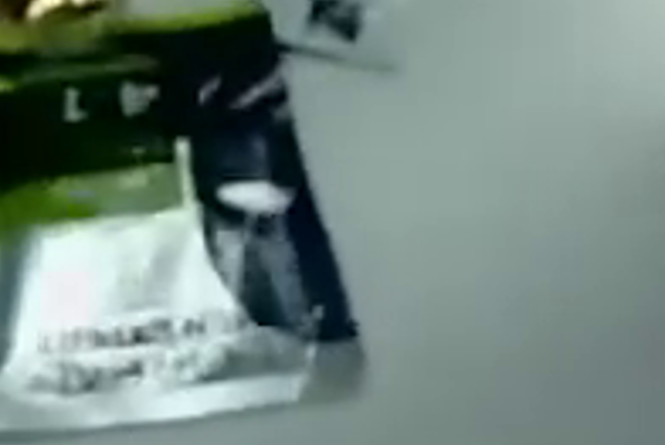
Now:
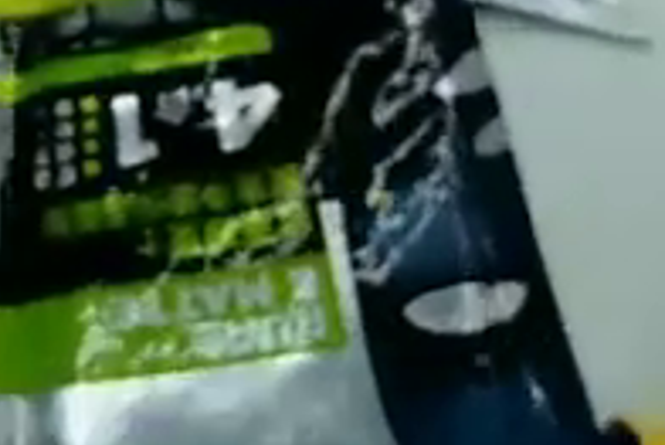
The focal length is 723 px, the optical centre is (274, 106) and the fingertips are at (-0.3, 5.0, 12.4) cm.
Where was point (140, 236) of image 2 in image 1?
[70, 160]
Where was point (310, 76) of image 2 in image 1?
[179, 81]
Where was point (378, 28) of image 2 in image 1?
[224, 57]
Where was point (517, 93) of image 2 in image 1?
[302, 96]
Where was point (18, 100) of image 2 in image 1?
[6, 91]
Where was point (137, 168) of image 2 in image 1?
[73, 124]
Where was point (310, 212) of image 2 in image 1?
[170, 148]
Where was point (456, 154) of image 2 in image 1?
[262, 125]
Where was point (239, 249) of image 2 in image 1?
[127, 166]
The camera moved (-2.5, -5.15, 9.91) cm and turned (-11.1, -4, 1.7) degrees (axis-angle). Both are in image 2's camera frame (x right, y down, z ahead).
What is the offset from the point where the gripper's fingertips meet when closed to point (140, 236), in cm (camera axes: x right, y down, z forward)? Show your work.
Same point in image 1: (70, 160)
Lens distortion: small
With the camera's turn undone = (70, 160) rotated by (11.1, 4, -1.7) degrees = (123, 25)
Shift in y = 25 − 236 = -211 px
Pixels from centre = 25 − 106 = -81 px
Depth = (focal length × move down − pixels from centre × move ahead) / shift = (723 × (-5.15) − (-81) × 9.91) / (-211) = (-3723.45 − (-802.71)) / (-211) = -2920.74 / (-211) = 13.8 cm
Right of the camera = (x − centre x) × depth / focal length = (140 − 274) × 13.8 / 723 = -2.6 cm
Down from the camera = (y − centre y) × depth / focal length = (236 − 106) × 13.8 / 723 = 2.5 cm
Offset = (right, down, depth) − fingertips = (-2.6, 2.5, 13.8) − (-0.3, 5.0, 12.4) = (-2.3, -2.5, 1.4) cm
Would closing now pinch that exact spot? no
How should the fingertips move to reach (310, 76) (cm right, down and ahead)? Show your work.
Same point in image 1: (179, 81)
Lens distortion: small
With the camera's turn undone = (179, 81) rotated by (11.1, 4, -1.7) degrees = (226, -59)
Shift in y = -59 − 76 = -135 px
Pixels from centre = -59 − 106 = -165 px
Depth = (focal length × move down − pixels from centre × move ahead) / shift = (723 × (-5.15) − (-165) × 9.91) / (-135) = (-3723.45 − (-1635.15)) / (-135) = -2088.3 / (-135) = 15.5 cm
Right of the camera = (x − centre x) × depth / focal length = (310 − 274) × 15.5 / 723 = 0.8 cm
Down from the camera = (y − centre y) × depth / focal length = (76 − 106) × 15.5 / 723 = -0.6 cm
Offset = (right, down, depth) − fingertips = (0.8, -0.6, 15.5) − (-0.3, 5.0, 12.4) = (1.1, -5.6, 3.1) cm
Would closing now pinch that exact spot? no
